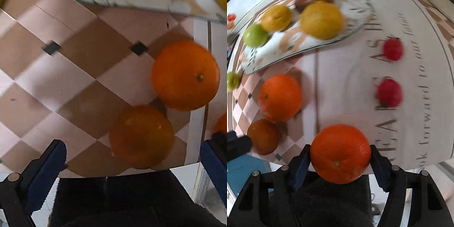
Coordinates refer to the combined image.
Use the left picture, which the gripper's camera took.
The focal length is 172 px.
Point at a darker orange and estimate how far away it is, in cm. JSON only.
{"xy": [141, 136], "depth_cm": 12.2}
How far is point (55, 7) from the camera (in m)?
0.139
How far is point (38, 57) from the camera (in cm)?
14.3
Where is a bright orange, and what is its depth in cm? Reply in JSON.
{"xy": [185, 75], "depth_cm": 12.6}
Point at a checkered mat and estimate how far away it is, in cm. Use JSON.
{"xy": [46, 75], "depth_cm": 14.7}
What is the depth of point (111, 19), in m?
0.152
